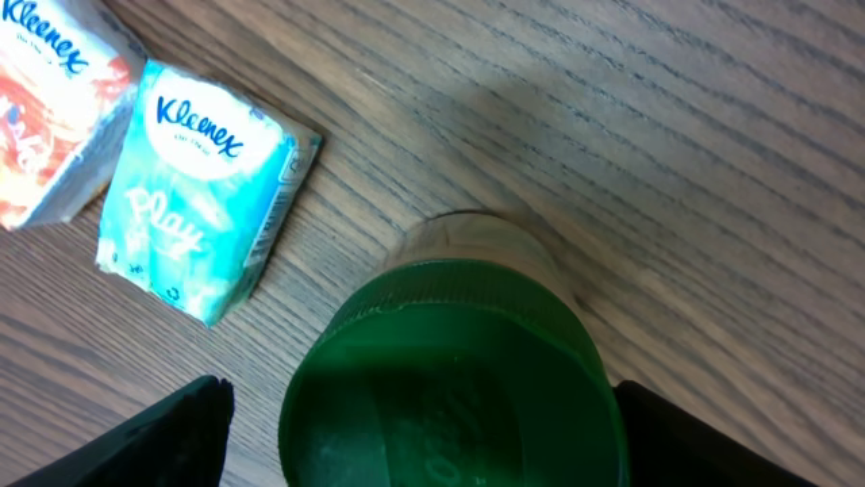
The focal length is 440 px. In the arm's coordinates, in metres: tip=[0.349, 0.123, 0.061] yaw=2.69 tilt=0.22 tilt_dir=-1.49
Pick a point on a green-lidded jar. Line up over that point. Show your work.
Green-lidded jar: at (449, 394)
Going straight down, the gripper lands at: (427, 402)
Offset right in the picture ≈ 0.006 m
Offset up in the picture ≈ 0.013 m
Picture right, in the arm's axes = (cos(yaw), sin(yaw)) = (cos(2.69), sin(2.69)) = (-0.900, 0.436)
Picture up, in the arm's axes = (-sin(yaw), cos(yaw)) = (-0.436, -0.900)
Move = offset right · picture right + offset up · picture up = 0.006 · (-0.900, 0.436) + 0.013 · (-0.436, -0.900) = (-0.011, -0.009) m
Target = tip + move = (0.349, 0.123) + (-0.011, -0.009) = (0.338, 0.114) m
Distance to move = √((-0.011)² + (-0.009)²) = 0.014 m
Already lined up (within 0.02 m)? 0.014 < 0.02, so yes
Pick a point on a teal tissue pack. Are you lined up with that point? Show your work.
Teal tissue pack: at (218, 154)
Going straight down, the gripper lands at: (427, 402)
Offset right in the picture ≈ -0.070 m
Offset up in the picture ≈ 0.050 m
Picture right, in the arm's axes = (cos(yaw), sin(yaw)) = (cos(2.69), sin(2.69)) = (-0.900, 0.436)
Picture up, in the arm's axes = (-sin(yaw), cos(yaw)) = (-0.436, -0.900)
Move = offset right · picture right + offset up · picture up = -0.070 · (-0.900, 0.436) + 0.050 · (-0.436, -0.900) = (0.041, -0.076) m
Target = tip + move = (0.349, 0.123) + (0.041, -0.076) = (0.390, 0.047) m
Distance to move = √(0.041² + (-0.076)²) = 0.086 m
Lined up (within 0.02 m)? 0.086 ≥ 0.02, so no
